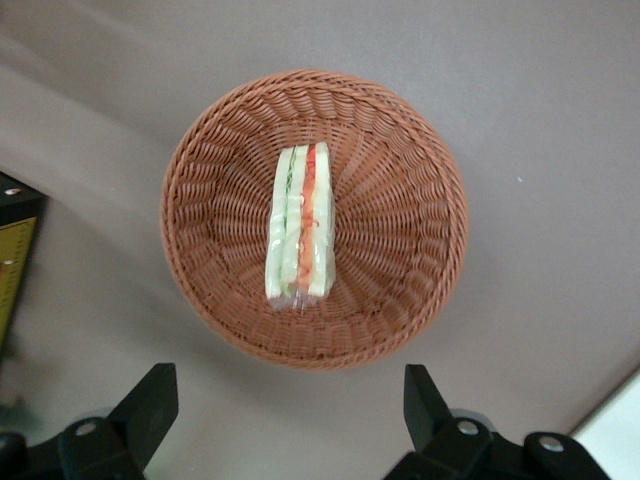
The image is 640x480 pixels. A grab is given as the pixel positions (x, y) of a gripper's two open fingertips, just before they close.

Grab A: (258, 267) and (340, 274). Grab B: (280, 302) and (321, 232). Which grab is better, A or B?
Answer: A

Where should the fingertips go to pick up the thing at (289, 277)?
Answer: [[257, 253], [337, 250]]

